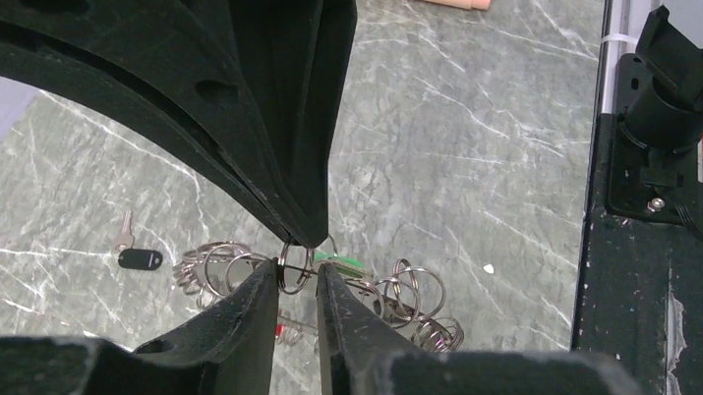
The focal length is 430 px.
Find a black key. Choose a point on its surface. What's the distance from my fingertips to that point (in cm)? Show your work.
Where the fingertips would meet: pixel (298, 270), depth ≈ 14.9 cm
Black key: pixel (144, 259), depth ≈ 44.4 cm
Forward = object depth - fingertip depth = 44.4 - 14.9 = 29.5 cm
Right of the fingertips ≈ -17.4 cm
Down from the fingertips ≈ 2.4 cm
Distance = sqrt(forward^2 + right^2 + down^2) = sqrt(29.5^2 + (-17.4)^2 + 2.4^2) = 34.3 cm
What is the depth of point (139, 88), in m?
0.08
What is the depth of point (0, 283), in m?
0.46
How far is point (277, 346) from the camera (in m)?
0.39
